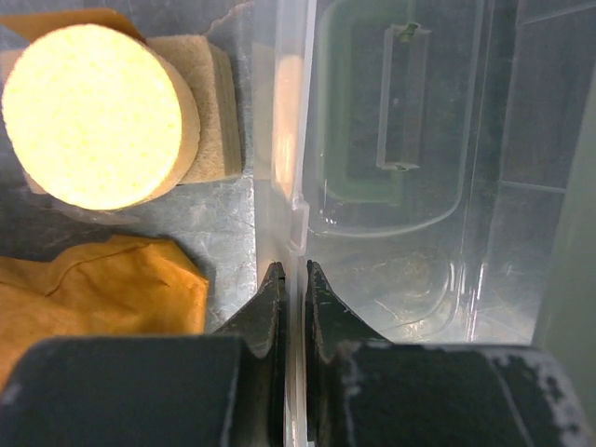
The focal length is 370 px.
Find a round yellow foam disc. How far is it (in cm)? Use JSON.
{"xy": [102, 115], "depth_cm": 21.4}
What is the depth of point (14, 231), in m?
0.33
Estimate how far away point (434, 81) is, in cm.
28.5
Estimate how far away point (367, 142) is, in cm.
29.5
